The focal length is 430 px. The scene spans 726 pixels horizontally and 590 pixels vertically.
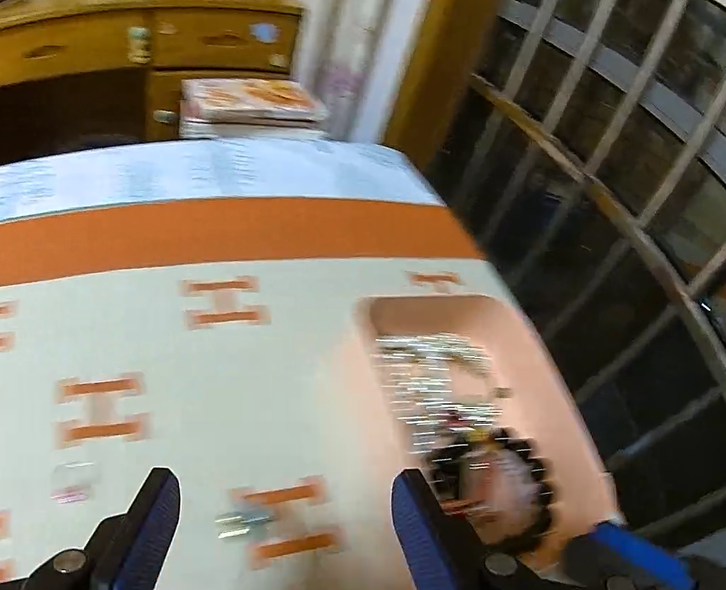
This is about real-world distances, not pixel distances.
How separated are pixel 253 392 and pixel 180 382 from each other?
0.043 metres

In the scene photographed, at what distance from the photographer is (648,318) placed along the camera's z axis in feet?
1.651

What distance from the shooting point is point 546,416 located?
267 mm

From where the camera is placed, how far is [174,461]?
197 mm

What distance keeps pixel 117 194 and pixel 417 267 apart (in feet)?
0.873

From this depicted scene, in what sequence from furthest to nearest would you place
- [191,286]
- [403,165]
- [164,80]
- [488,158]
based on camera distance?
[164,80] → [488,158] → [403,165] → [191,286]

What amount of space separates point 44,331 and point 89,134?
1.059m

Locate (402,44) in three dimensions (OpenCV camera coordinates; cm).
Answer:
(11.2, -55.7, 84.7)

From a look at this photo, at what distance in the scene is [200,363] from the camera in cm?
24.2

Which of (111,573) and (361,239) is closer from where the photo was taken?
(111,573)

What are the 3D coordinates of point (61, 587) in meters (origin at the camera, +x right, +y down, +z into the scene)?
(-0.051, 0.050, 0.049)

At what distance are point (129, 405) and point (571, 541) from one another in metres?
0.230

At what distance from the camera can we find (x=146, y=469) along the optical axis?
189mm

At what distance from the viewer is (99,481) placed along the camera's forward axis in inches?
6.88

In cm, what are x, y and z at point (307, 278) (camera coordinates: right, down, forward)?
(-4.0, -1.3, 31.8)

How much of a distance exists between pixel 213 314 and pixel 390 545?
180 millimetres

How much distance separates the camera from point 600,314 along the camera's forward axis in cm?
58.4

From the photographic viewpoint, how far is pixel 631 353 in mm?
528

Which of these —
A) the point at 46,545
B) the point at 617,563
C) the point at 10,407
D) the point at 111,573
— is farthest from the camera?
the point at 10,407

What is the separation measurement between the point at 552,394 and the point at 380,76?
2.980 ft

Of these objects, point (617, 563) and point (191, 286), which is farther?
point (191, 286)

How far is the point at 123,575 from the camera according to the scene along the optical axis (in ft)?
0.191

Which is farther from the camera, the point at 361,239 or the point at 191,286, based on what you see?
the point at 361,239
